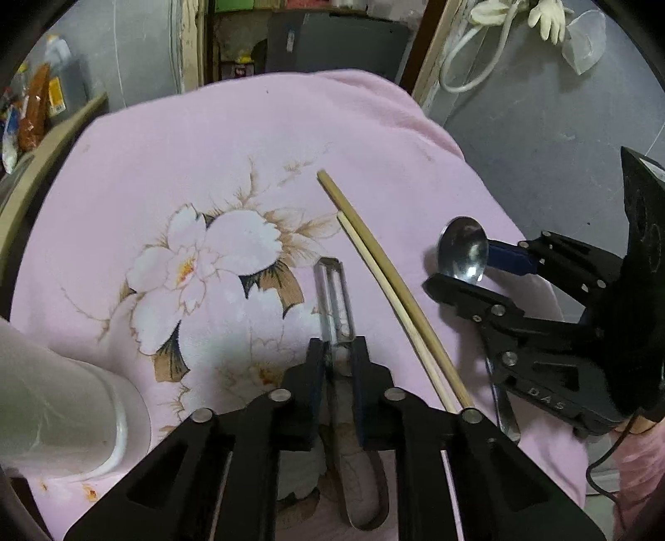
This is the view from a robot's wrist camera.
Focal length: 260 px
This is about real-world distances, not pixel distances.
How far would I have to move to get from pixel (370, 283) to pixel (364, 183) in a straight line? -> About 0.088 metres
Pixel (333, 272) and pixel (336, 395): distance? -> About 0.069 metres
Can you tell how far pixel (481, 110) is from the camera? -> About 0.583 metres
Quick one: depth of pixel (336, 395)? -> About 0.114 metres
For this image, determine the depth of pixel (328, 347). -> About 0.124 metres
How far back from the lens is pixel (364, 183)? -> About 0.190 metres
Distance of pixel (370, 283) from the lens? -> About 0.149 metres
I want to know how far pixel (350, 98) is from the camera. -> About 0.247 metres
